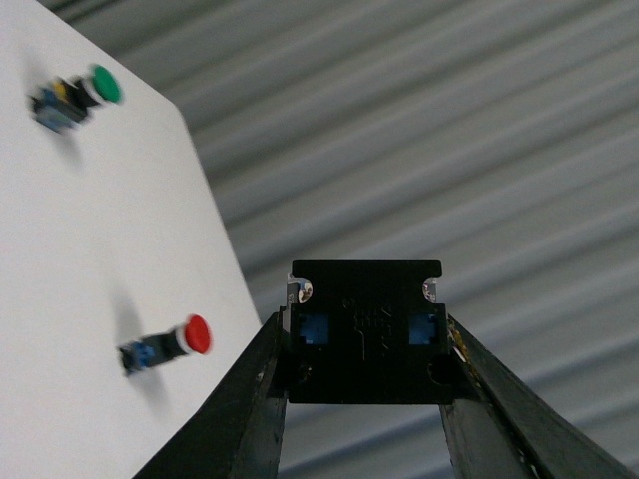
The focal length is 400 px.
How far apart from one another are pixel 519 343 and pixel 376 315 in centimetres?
91.4

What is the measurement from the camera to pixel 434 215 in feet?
2.913

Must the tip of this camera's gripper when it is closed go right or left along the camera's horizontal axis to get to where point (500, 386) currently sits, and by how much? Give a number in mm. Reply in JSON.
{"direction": "right", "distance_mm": 24}

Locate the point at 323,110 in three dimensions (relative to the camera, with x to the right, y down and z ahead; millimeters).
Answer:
(11, -310, 913)

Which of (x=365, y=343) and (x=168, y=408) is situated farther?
(x=168, y=408)

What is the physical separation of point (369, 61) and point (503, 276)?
570 millimetres

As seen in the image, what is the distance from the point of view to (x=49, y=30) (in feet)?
1.416

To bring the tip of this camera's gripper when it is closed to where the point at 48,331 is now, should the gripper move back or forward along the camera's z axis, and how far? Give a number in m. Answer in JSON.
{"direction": "forward", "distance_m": 0.184}

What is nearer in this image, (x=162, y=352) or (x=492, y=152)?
(x=162, y=352)

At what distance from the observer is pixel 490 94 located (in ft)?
2.903

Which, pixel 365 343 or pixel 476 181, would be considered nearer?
pixel 365 343

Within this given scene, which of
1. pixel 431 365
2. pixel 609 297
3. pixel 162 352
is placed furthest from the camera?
pixel 609 297

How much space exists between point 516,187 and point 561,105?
0.207 metres

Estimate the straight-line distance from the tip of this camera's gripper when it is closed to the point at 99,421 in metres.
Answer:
0.284

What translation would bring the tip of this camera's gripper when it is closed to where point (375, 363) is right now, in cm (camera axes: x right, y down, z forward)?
(0.3, 0.3, -2.1)

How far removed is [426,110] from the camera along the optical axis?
0.895 metres

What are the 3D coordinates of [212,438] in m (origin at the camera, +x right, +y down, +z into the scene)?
(-0.016, 0.029, 0.060)

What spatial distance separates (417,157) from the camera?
0.894 meters

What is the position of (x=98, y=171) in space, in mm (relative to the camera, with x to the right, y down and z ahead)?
(-235, -79, 420)

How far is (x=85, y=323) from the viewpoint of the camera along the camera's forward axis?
0.323 m

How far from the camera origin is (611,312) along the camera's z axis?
85.3 centimetres

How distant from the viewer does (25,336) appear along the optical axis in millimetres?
267

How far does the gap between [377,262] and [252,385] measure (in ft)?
0.118

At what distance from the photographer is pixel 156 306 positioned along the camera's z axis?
1.394ft

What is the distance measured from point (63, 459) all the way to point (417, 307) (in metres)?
0.283

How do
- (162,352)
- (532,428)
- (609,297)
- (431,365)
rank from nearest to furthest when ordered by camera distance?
1. (532,428)
2. (431,365)
3. (162,352)
4. (609,297)

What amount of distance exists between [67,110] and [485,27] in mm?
885
